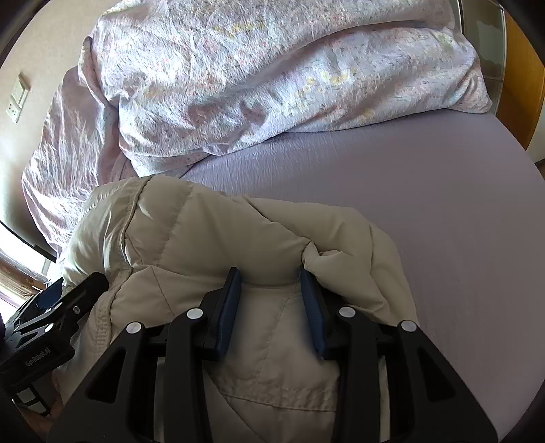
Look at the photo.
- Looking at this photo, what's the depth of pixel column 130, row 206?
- 13.5 centimetres.
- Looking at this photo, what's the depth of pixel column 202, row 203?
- 13.3 centimetres.
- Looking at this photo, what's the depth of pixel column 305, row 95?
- 19.5 centimetres.
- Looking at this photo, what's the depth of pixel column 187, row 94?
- 18.8 centimetres.
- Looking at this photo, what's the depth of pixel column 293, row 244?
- 11.9 centimetres.
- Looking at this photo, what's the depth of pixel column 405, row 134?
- 19.5 centimetres.
